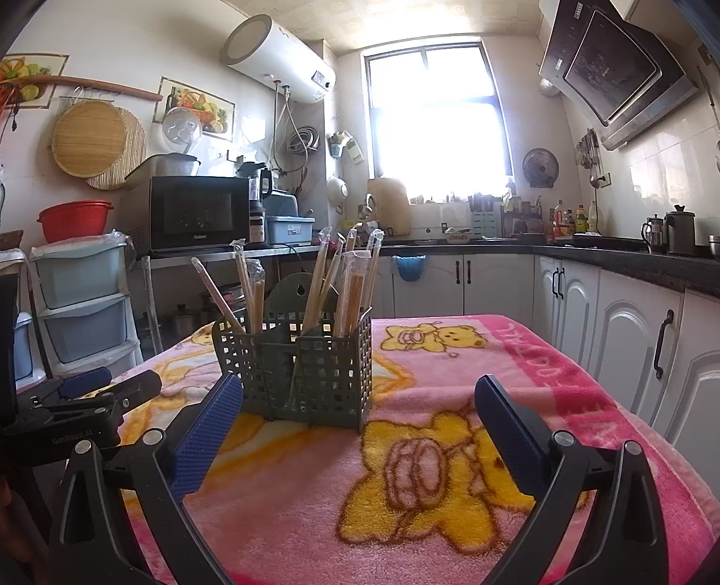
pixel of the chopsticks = (356, 275)
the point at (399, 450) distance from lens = 0.241 m.
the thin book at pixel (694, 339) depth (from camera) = No thin book in this image.
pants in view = N.
